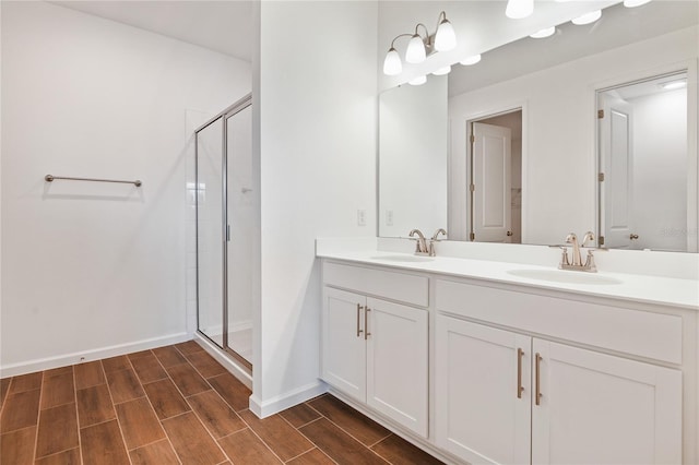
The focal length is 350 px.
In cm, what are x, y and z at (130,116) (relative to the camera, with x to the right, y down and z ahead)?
(-174, -93, 281)

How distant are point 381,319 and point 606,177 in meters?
1.16

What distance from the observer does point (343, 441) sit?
168 centimetres

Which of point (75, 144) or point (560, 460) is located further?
point (75, 144)

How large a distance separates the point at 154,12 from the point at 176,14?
0.49 feet

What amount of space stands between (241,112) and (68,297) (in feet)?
6.11

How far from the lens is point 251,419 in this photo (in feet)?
6.15

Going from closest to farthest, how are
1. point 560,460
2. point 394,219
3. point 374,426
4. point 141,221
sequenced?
point 560,460 → point 374,426 → point 394,219 → point 141,221

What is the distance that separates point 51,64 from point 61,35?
234 mm

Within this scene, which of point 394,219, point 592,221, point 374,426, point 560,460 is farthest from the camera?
point 394,219

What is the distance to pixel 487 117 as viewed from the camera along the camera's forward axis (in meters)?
1.88

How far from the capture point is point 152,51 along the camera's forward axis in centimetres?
291

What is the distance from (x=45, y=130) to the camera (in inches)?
98.0

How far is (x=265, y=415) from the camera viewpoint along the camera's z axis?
1.90 metres

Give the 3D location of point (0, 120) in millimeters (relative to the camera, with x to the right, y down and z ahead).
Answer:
(-2313, -742, 2340)

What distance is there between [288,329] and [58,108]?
7.60 ft

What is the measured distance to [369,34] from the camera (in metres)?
2.42

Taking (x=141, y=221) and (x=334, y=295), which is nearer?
(x=334, y=295)

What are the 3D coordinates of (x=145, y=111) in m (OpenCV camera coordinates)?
(-1.66, -0.98, 2.88)

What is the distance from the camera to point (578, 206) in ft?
5.09

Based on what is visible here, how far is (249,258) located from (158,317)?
1228mm

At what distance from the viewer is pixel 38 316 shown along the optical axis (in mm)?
2486
